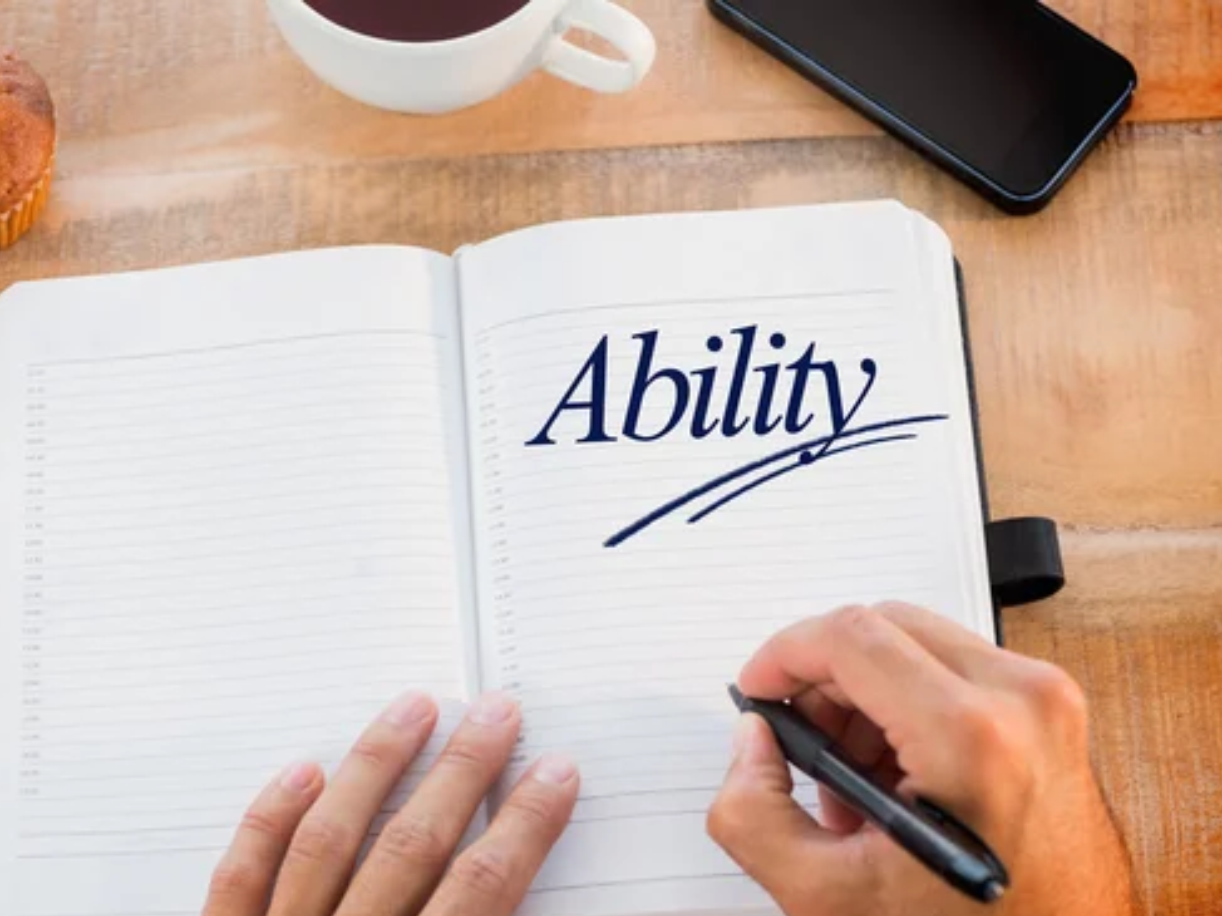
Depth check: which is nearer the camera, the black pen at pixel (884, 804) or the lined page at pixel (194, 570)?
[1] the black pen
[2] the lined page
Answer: [1] the black pen
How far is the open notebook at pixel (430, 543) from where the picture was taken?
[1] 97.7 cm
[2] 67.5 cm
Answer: [2] 67.5 cm
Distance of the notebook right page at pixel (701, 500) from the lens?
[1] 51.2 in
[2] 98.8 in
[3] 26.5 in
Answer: [3] 26.5 in
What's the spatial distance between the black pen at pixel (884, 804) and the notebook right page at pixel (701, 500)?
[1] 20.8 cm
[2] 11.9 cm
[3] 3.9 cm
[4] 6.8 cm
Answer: [2] 11.9 cm
